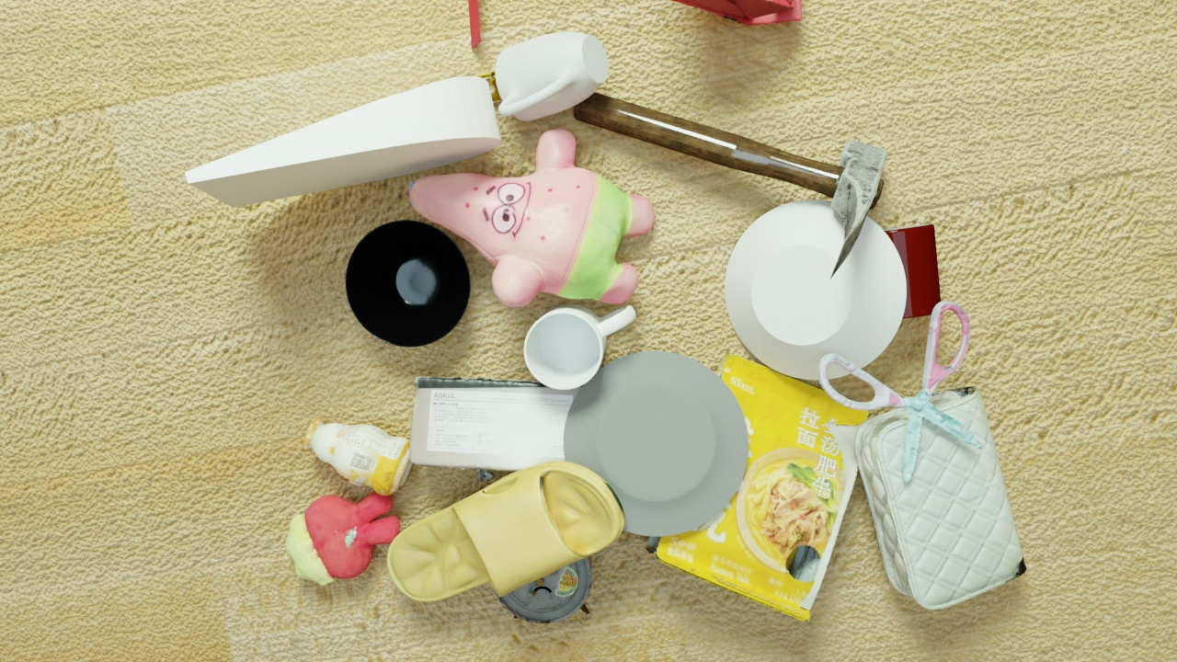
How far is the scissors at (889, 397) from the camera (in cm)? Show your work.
Edge pixels: (822, 390), (969, 323)
Real size across the view: about 14.7 cm
Size in the image = sqrt((969 - 822)^2 + (390 - 323)^2) = 162 px
Focal length: about 840 px
Depth = focal length * real size / size in the image = 840 * 14.7 / 162 = 76.2 cm
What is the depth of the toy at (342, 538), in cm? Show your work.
Edge pixels: (287, 534), (397, 534)
Real size across the view: about 11.6 cm
Size in the image = 397 - 287 = 110 px
Depth = focal length * real size / size in the image = 840 * 11.6 / 110 = 88.6 cm
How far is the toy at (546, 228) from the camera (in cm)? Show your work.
Edge pixels: (412, 208), (653, 208)
Real size across the view: about 23.0 cm
Size in the image = 653 - 412 = 241 px
Depth = focal length * real size / size in the image = 840 * 23.0 / 241 = 80.2 cm
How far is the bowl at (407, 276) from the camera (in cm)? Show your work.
Edge pixels: (407, 220), (407, 347)
Real size across the view: about 12.7 cm
Size in the image = 347 - 220 = 127 px
Depth = focal length * real size / size in the image = 840 * 12.7 / 127 = 84.0 cm
